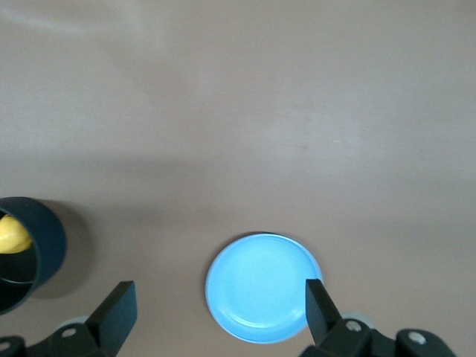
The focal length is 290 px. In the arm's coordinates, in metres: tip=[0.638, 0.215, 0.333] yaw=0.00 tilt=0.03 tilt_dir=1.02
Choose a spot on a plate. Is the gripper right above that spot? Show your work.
Plate: at (255, 286)
Where the gripper would land: (228, 197)
Gap right in the picture ≈ 0.044 m
Gap up in the picture ≈ -0.160 m
Picture right, in the arm's axes = (cos(yaw), sin(yaw)) = (cos(0.00), sin(0.00)) = (1.000, 0.000)
Picture up, in the arm's axes = (-sin(yaw), cos(yaw)) = (0.000, 1.000)
Move = gap right × picture right + gap up × picture up = 0.044 × (1.000, 0.000) + (-0.160) × (0.000, 1.000) = (0.044, -0.160) m
New position = tip + move = (0.638, 0.215) + (0.044, -0.160) = (0.682, 0.055) m
Distance to move = √(0.044² + (-0.160)²) = 0.166 m
Lined up (within 0.02 m)? 0.166 ≥ 0.02, so no
